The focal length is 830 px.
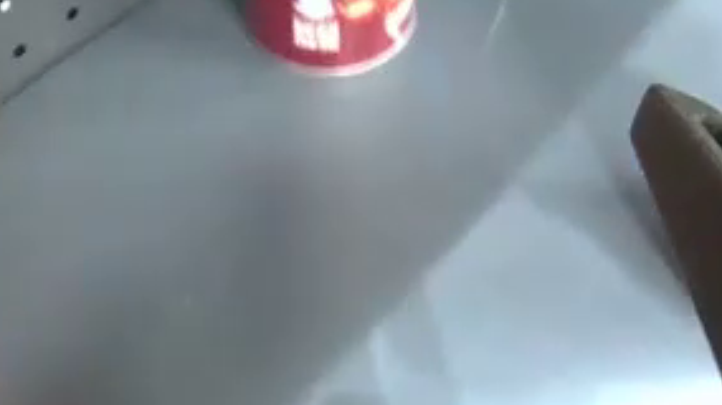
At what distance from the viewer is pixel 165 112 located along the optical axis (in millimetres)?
296

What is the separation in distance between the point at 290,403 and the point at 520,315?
0.249 ft

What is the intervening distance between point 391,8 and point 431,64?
42 mm

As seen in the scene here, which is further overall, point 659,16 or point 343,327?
point 659,16

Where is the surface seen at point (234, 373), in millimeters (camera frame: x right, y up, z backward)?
(-37, -50, -245)

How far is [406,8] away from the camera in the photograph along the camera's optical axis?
30.3cm

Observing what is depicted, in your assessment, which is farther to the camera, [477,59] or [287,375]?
[477,59]

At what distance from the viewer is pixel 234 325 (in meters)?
0.25

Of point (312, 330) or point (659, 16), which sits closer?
point (312, 330)

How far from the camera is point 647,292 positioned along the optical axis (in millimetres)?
279

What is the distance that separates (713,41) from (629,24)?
3.2 cm

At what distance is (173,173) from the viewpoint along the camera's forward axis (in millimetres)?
281

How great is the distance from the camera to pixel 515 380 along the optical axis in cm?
25.3

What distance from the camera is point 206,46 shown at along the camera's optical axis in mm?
314

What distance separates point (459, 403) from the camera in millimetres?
247

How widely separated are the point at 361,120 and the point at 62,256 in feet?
0.38

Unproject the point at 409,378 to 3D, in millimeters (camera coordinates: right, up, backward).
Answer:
(13, -51, -250)

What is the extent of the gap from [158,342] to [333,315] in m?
0.05

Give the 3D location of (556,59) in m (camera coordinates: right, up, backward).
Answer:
(0.076, 0.056, -0.338)

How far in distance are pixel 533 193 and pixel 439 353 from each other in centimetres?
7.1

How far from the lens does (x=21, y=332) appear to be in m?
0.25
